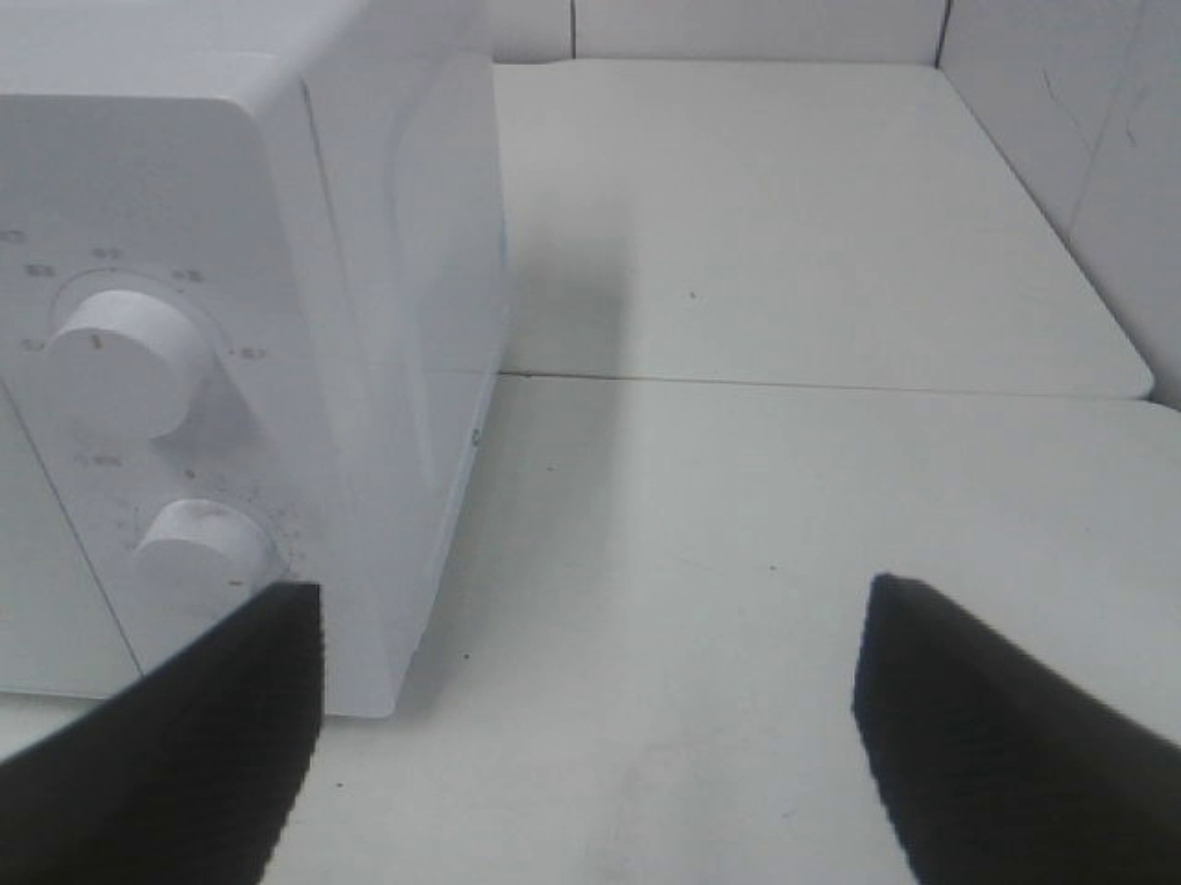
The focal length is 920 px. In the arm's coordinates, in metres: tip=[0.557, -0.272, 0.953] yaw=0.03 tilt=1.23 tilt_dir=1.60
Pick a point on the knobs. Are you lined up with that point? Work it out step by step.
Knobs: pixel (120, 360)
Where the gripper would land if it went straight down: below the picture
Offset right in the picture ≈ -0.115 m
Offset up in the picture ≈ 0.115 m
Picture right, in the arm's axes = (cos(yaw), sin(yaw)) = (cos(0.03), sin(0.03)) = (1.000, 0.030)
Picture up, in the arm's axes = (-sin(yaw), cos(yaw)) = (-0.030, 1.000)
Move = offset right * picture right + offset up * picture up = -0.115 * (1.000, 0.030) + 0.115 * (-0.030, 1.000) = (-0.118, 0.112) m
Target = tip + move = (0.557, -0.272) + (-0.118, 0.112) = (0.439, -0.160) m
Length of the move = sqrt((-0.118)^2 + 0.112^2) = 0.163 m
Lined up (within 0.02 m)? 0.163 >= 0.02, so no
